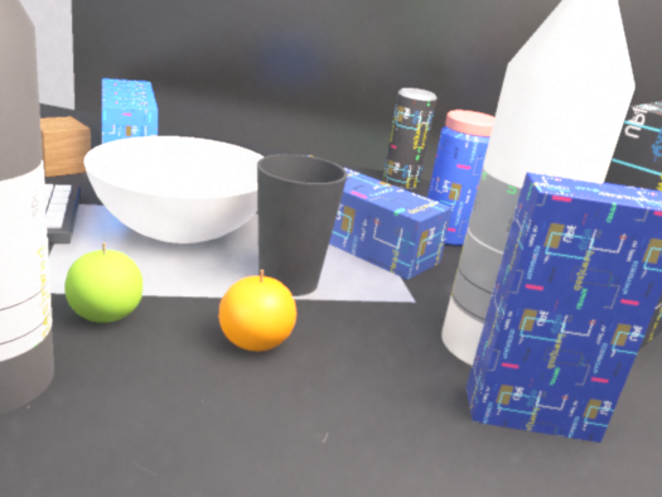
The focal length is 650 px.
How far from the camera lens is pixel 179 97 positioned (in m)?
1.225

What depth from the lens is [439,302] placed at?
0.630 meters

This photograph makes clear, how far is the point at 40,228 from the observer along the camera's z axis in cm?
39.2

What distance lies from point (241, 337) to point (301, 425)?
8.6 cm

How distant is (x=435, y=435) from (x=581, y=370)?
10.9 centimetres

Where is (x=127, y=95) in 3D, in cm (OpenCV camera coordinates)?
(-25.8, -19.5, 81.9)

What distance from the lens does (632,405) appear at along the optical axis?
0.516 m

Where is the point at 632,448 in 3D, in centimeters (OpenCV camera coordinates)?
(21.5, 14.3, 46.7)

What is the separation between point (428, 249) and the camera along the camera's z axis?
2.211 ft

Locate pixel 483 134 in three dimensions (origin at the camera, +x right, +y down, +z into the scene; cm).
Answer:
(16.4, -12.3, 70.3)

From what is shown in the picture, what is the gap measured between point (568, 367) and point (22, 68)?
38.4 cm

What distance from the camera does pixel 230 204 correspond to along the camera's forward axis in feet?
2.023

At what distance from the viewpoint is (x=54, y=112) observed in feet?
3.426

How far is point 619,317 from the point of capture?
42.5cm

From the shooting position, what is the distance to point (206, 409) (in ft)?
1.440
